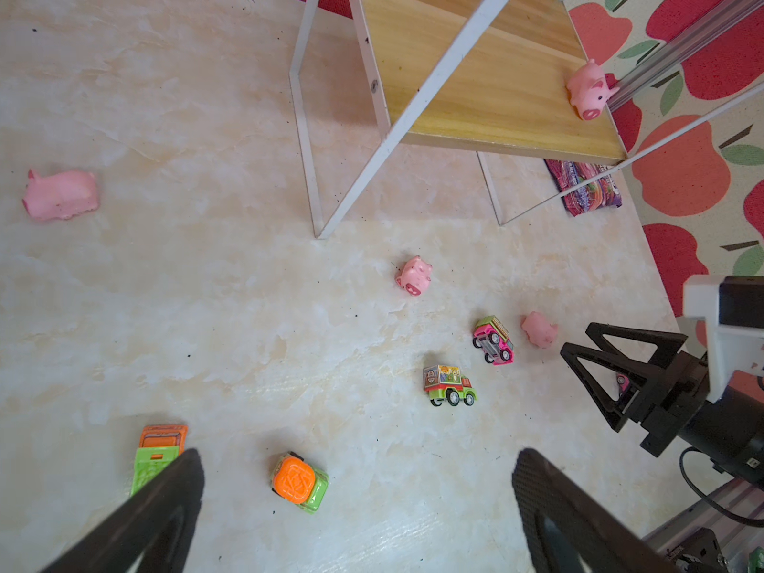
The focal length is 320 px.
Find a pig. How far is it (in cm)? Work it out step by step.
Pixel: (588, 88)
Edge pixels: (574, 73), (603, 107)
Apparent size = sqrt((603 - 574)^2 + (107 - 73)^2) = 45 px
Real size: about 4.2 cm
Depth = focal length * real size / apparent size = 320 * 4.2 / 45 = 29.9 cm
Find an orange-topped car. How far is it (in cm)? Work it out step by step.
Pixel: (299, 482)
Edge pixels: (275, 467), (323, 495)
Apparent size = sqrt((323 - 275)^2 + (495 - 467)^2) = 56 px
Real size: about 4.4 cm
Depth = focal length * real size / apparent size = 320 * 4.4 / 56 = 25.1 cm
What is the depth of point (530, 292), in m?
0.46
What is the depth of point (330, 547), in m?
0.27
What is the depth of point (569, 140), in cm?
29.8
